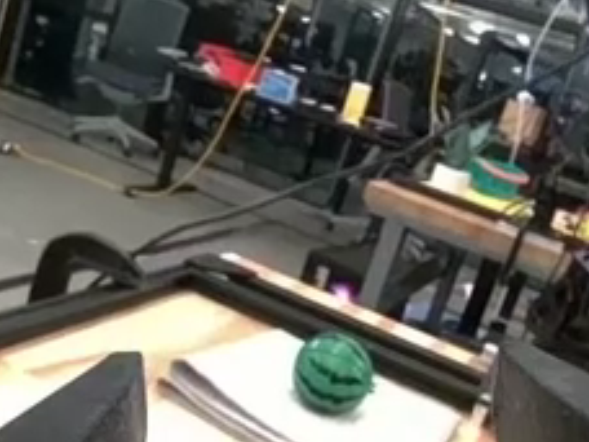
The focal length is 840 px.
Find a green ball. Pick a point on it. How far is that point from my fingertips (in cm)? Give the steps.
Where the fingertips would meet: pixel (316, 384), depth ≈ 11.0 cm
Green ball: pixel (337, 363), depth ≈ 62.7 cm
Forward = object depth − fingertip depth = 62.7 − 11.0 = 51.7 cm
Right of the fingertips ≈ 6.4 cm
Down from the fingertips ≈ 7.4 cm
Distance = √(forward² + right² + down²) = √(51.7² + 6.4² + 7.4²) = 52.6 cm
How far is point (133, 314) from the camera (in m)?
0.733
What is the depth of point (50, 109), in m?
5.160
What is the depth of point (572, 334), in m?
0.728
